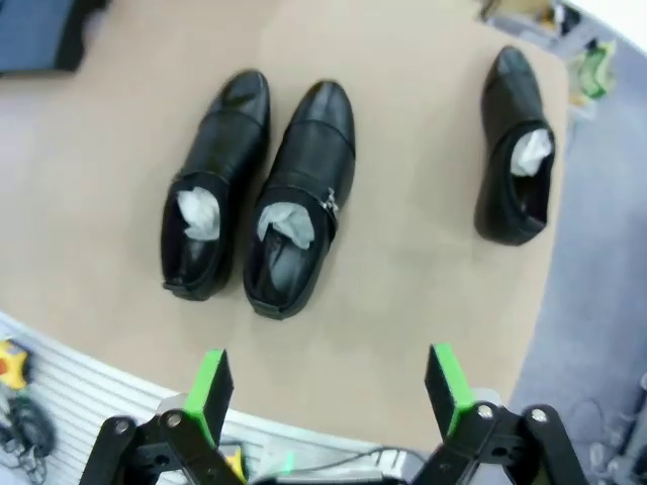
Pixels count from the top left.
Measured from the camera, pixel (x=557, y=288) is 132.1 centimetres away.
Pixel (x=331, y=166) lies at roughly 36.3 centimetres from the camera.
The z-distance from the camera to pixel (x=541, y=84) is 42.1 centimetres.
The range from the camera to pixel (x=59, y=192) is 42.7 centimetres.
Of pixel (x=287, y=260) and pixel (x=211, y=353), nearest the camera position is pixel (x=211, y=353).
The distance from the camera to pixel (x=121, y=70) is 43.0 centimetres.
